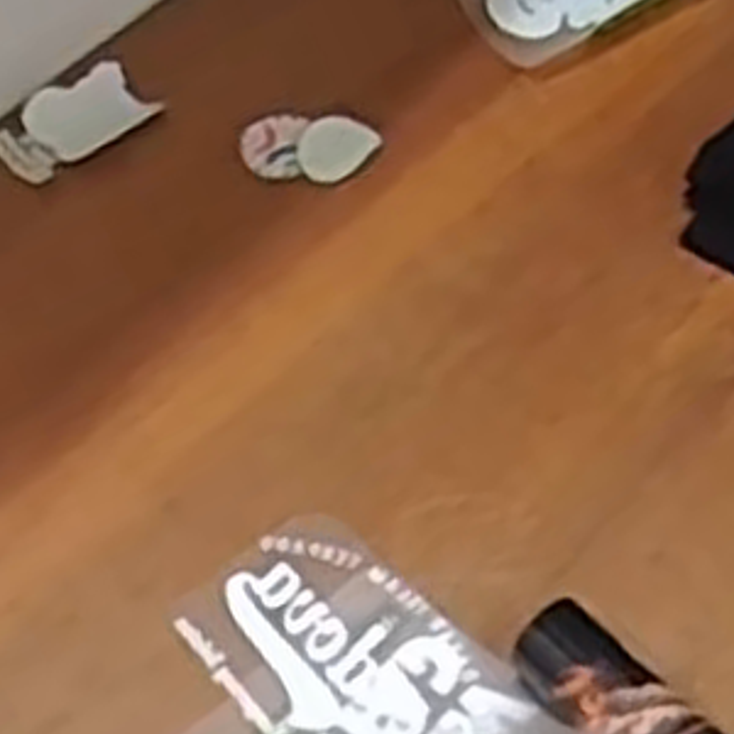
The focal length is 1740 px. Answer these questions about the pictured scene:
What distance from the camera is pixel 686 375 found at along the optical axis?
0.987 metres

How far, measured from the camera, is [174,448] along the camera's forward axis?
99.4 centimetres

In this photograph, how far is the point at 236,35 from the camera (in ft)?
3.928

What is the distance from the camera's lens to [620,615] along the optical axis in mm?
895

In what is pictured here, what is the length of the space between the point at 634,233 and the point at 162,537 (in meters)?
0.342

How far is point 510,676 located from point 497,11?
512mm

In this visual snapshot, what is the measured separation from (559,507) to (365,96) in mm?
348

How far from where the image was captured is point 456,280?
3.424 feet

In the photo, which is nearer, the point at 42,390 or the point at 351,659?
the point at 351,659

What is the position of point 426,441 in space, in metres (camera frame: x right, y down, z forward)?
(0.034, 0.042, 0.977)

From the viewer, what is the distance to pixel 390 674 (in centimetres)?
88.9

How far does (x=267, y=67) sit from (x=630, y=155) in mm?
253

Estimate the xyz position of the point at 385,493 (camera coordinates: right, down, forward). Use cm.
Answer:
(1.0, 6.9, 96.1)

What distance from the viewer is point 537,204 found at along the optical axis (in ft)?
3.541

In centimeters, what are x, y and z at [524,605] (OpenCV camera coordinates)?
(8.2, 12.3, 90.5)

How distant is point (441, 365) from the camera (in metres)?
1.007

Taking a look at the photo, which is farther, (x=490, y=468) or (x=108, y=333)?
(x=108, y=333)

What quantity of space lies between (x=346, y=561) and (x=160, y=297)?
0.764 ft

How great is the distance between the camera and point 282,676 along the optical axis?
89.4 cm

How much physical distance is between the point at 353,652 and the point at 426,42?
0.461 metres
